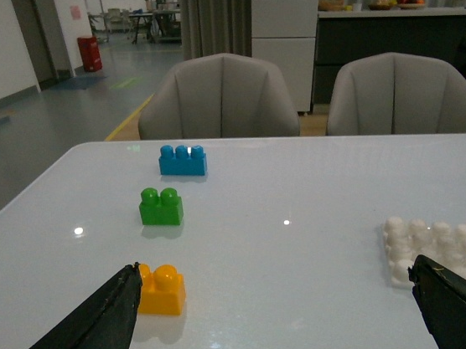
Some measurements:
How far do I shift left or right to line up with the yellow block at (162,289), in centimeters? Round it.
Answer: Left by 9 centimeters
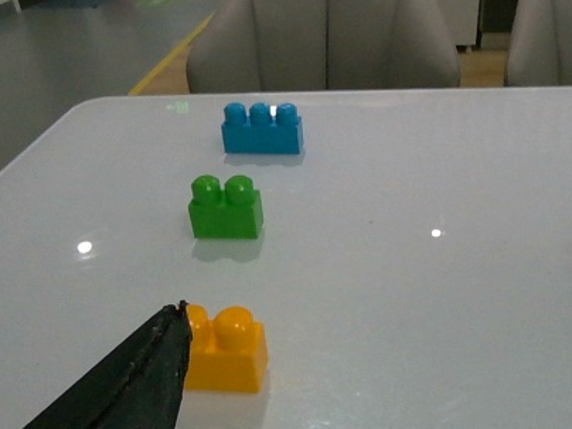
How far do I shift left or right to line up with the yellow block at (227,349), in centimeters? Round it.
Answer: Left by 9 centimeters
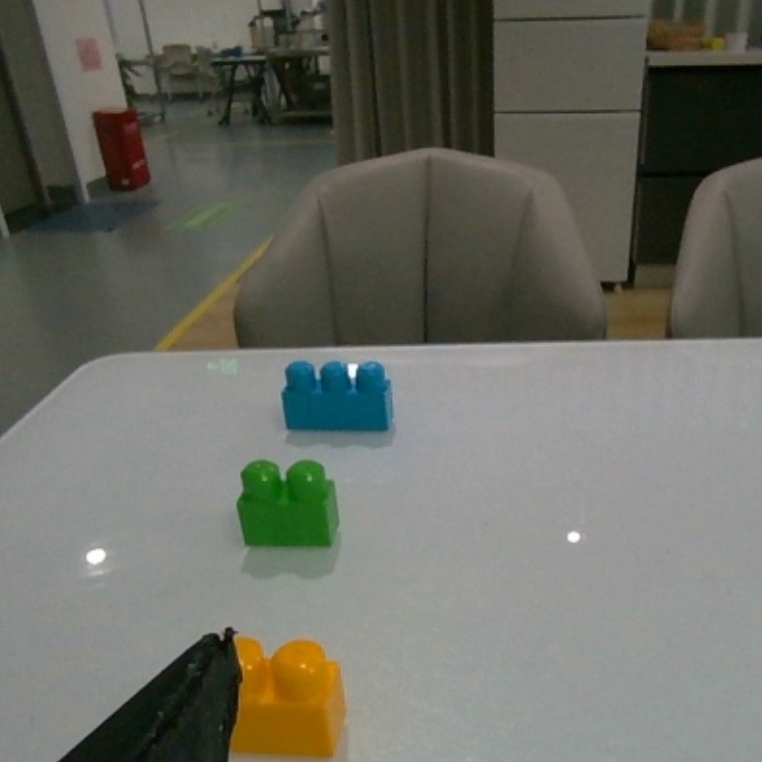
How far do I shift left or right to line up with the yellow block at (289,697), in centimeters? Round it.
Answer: Left by 9 centimeters
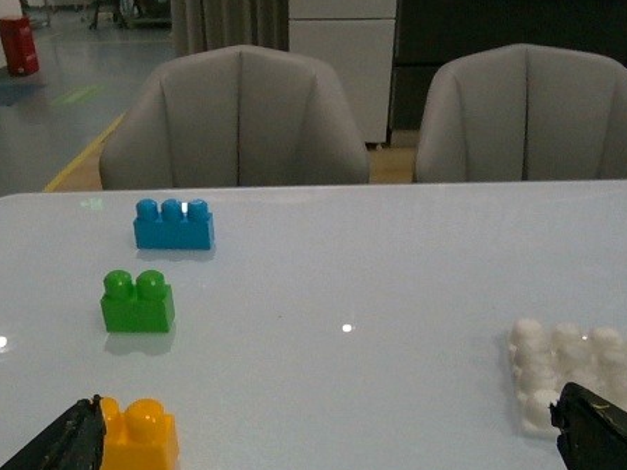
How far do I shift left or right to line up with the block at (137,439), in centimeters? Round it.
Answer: Left by 9 centimeters
